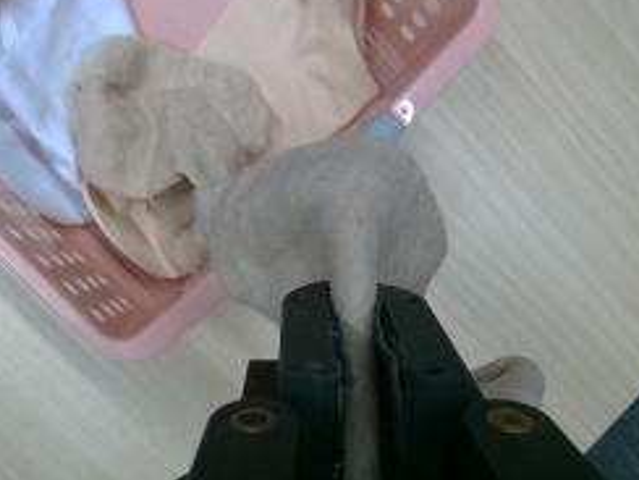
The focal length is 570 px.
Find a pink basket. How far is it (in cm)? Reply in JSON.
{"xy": [87, 279], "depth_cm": 25.4}
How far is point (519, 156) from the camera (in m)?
0.318
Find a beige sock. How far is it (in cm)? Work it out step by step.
Position in the image: (168, 108)
Endpoints: (106, 234), (198, 58)
Size in the image = sqrt((198 - 106)**2 + (234 - 58)**2) = 199 px
Actual size ~ 9.9 cm
Depth = focal length * actual size / size in the image = 570 * 9.9 / 199 = 28.4 cm
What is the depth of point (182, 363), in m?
0.301
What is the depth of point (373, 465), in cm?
8.9
